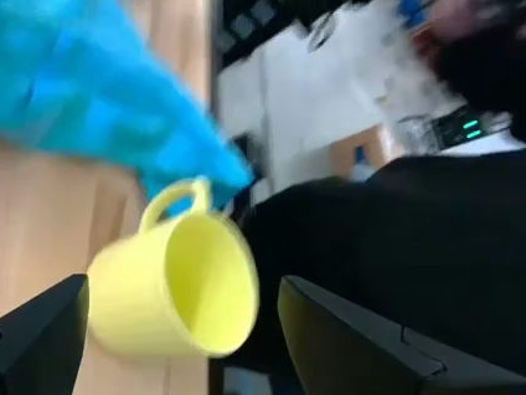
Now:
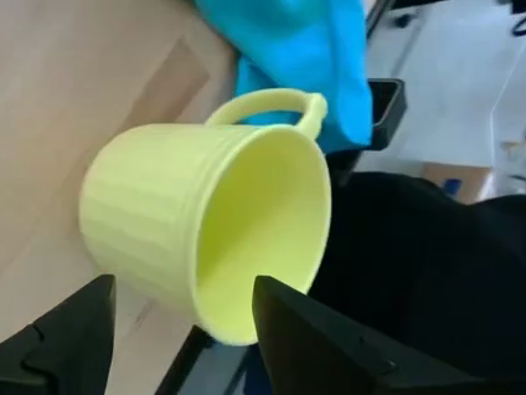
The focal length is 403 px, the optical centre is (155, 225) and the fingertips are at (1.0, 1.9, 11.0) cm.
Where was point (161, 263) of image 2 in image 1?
[157, 328]
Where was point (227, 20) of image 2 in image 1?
[122, 155]
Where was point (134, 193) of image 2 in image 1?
[121, 295]
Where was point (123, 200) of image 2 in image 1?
[116, 302]
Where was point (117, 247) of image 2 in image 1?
[124, 333]
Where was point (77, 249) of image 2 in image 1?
[96, 349]
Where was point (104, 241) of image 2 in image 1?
[115, 333]
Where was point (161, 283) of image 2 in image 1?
[164, 340]
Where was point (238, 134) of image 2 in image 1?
[163, 229]
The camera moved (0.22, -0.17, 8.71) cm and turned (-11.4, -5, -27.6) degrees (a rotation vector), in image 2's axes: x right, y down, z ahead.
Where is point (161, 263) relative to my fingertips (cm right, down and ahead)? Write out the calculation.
Same point in image 1: (157, 328)
Lens distortion: small
Corrected for the turn = (157, 328) rotated by (11.4, 5, 27.6) degrees = (162, 246)
Shift in y = 246 − 263 = -17 px
Pixels from centre = 246 − 225 = 21 px
Depth = (focal length × move down − pixels from centre × move ahead) / shift = (403 × (-0.17) − 21 × 8.71) / (-17) = (-68.51 − 182.91) / (-17) = -251.42 / (-17) = 14.8 cm
Right of the camera = (x − centre x) × depth / focal length = (161 − 155) × 14.8 / 403 = 0.2 cm
Down from the camera = (y − centre y) × depth / focal length = (263 − 225) × 14.8 / 403 = 1.4 cm
Offset = (right, down, depth) − fingertips = (0.2, 1.4, 14.8) − (1.0, 1.9, 11.0) = (-0.8, -0.5, 3.8) cm
Between the fingers? no
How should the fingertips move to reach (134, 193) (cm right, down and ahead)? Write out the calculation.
Same point in image 1: (121, 295)
Lens distortion: small, but the point shifts too little to triangulate reliably
Depth ≈ 16.2 cm
Right of the camera = (x − centre x) × depth / focal length = (134 − 155) × 16.2 / 403 = -0.8 cm
Down from the camera = (y − centre y) × depth / focal length = (193 − 225) × 16.2 / 403 = -1.3 cm
Offset = (right, down, depth) − fingertips = (-0.8, -1.3, 16.2) − (1.0, 1.9, 11.0) = (-1.8, -3.2, 5.2) cm
Between the fingers? no
